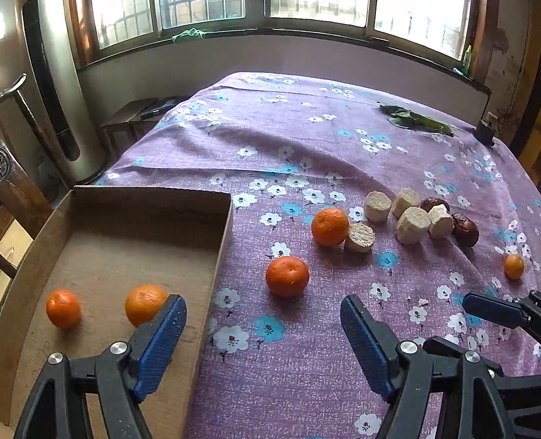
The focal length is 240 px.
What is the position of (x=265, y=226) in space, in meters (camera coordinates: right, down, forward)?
(-0.005, 0.008, 0.244)

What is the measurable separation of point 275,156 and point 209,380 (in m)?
0.277

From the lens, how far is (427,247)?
0.742 ft

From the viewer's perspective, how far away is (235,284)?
200 millimetres

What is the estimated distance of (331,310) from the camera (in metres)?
0.184

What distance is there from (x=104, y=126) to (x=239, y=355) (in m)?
1.557

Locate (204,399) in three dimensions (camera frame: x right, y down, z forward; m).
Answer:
(-0.047, 0.128, 0.134)

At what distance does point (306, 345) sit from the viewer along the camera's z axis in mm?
165

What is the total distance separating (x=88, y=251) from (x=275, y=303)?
0.653ft

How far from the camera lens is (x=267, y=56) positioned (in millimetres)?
1081

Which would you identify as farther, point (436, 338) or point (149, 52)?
point (149, 52)

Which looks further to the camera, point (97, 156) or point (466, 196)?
point (97, 156)

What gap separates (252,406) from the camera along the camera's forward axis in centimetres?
13.2

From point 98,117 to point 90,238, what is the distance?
1.883 meters

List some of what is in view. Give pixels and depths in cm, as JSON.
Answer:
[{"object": "flowered cloth", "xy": [304, 361], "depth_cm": 15.6}]

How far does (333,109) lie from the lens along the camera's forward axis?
0.454 meters

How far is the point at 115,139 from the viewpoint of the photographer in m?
1.257

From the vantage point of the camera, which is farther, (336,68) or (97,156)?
(97,156)
